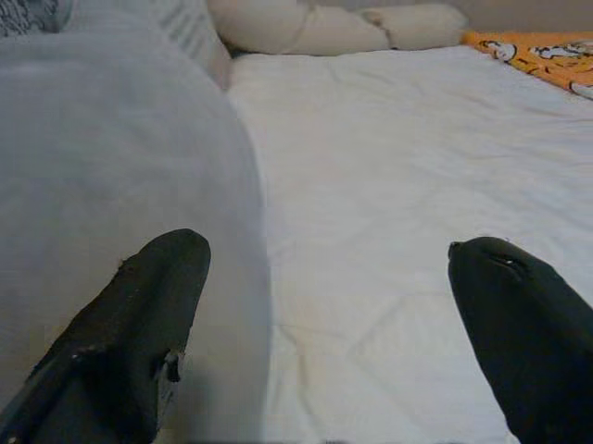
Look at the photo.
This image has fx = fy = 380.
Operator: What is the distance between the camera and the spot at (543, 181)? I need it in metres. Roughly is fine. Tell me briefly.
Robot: In this image, the depth of the spot at (543, 181) is roughly 0.52m.
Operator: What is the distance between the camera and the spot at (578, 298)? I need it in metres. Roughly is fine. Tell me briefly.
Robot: In this image, the depth of the spot at (578, 298) is roughly 0.07m.
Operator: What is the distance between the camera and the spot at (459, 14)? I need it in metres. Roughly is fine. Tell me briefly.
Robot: In this image, the depth of the spot at (459, 14) is roughly 1.10m.
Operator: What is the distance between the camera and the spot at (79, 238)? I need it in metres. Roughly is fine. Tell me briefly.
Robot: In this image, the depth of the spot at (79, 238) is roughly 0.14m.
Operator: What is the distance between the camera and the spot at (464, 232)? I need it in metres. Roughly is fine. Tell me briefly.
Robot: In this image, the depth of the spot at (464, 232) is roughly 0.43m.
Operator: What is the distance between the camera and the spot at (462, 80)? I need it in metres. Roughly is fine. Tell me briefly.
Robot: In this image, the depth of the spot at (462, 80) is roughly 0.85m.
